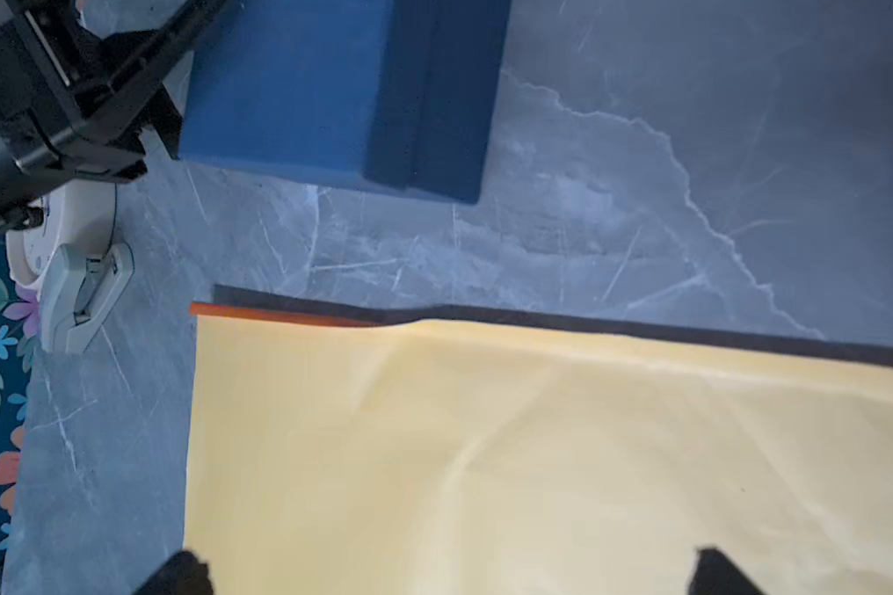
* **L/R of the paper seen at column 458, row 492 w.r.t. gripper:** Right.
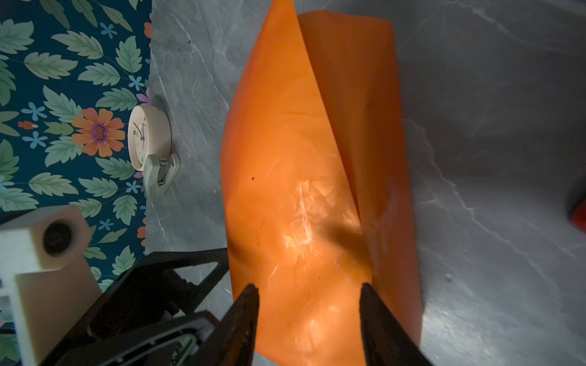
* **L/R of the cream round clock w.r.t. gripper:** Left.
